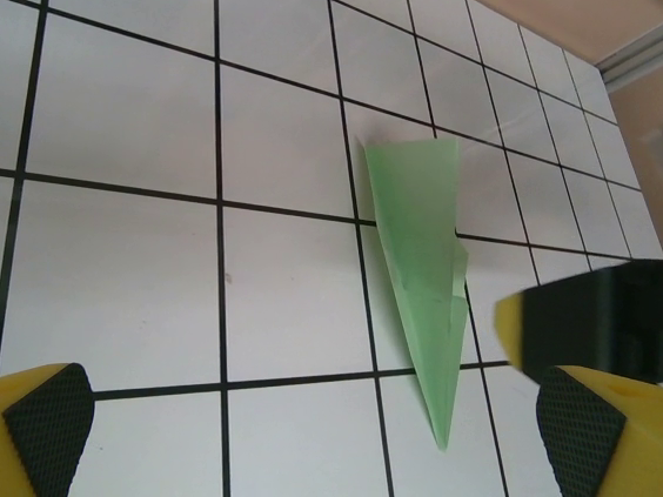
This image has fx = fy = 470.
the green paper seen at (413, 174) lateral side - right
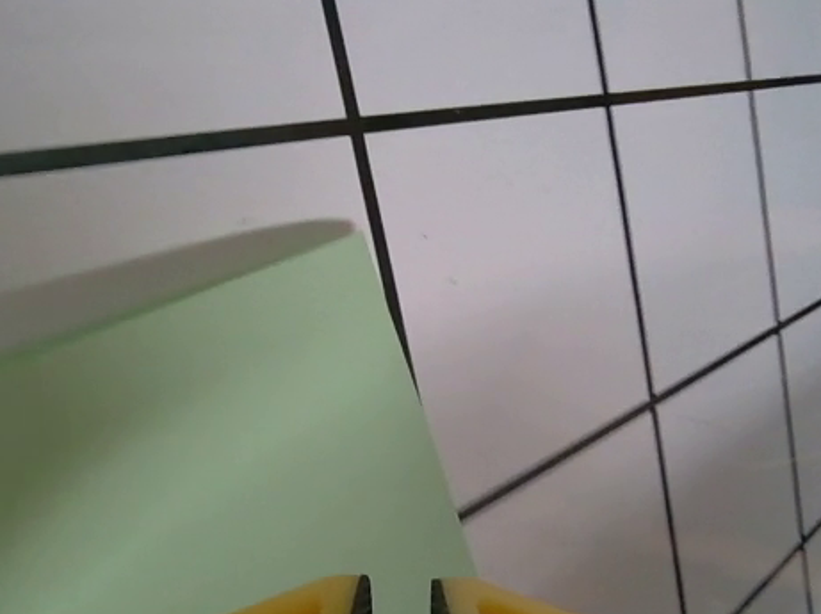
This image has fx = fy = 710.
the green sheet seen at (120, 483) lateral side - left
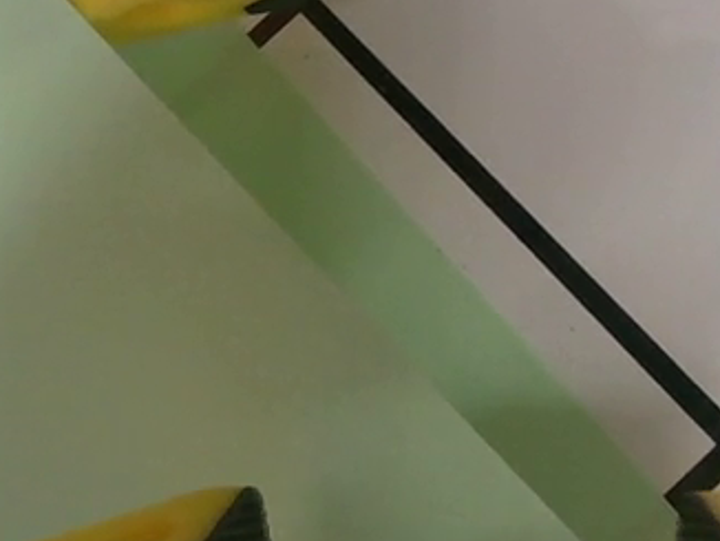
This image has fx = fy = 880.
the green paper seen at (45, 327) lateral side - left
